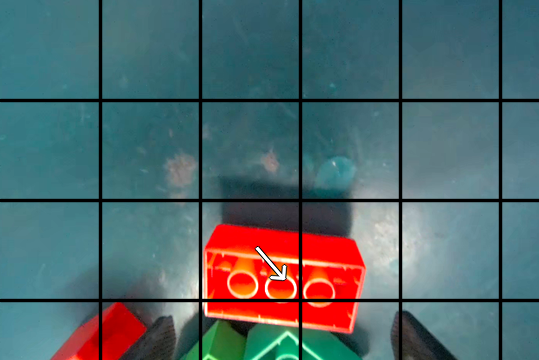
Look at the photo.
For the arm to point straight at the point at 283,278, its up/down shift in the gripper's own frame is 0.5 centimeters up.
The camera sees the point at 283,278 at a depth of 11.0 centimeters.
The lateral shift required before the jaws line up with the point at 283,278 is 0.6 centimeters to the right.
